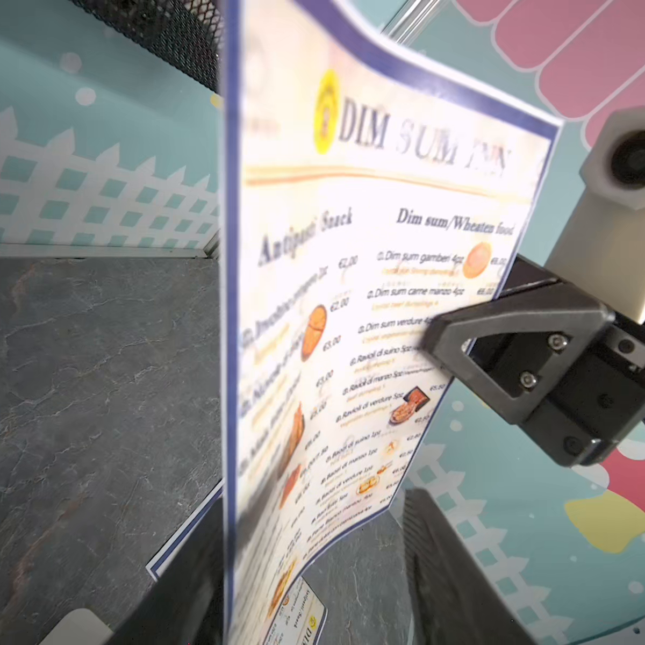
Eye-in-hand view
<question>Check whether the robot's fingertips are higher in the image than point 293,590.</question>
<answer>Yes.</answer>
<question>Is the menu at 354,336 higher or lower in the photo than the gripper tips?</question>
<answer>Higher.</answer>
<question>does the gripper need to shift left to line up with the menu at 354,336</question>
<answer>No.</answer>
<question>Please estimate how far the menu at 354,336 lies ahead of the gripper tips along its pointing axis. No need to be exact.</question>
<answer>Approx. 45 mm.</answer>
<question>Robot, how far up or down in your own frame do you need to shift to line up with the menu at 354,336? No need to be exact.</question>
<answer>Up 26 mm.</answer>
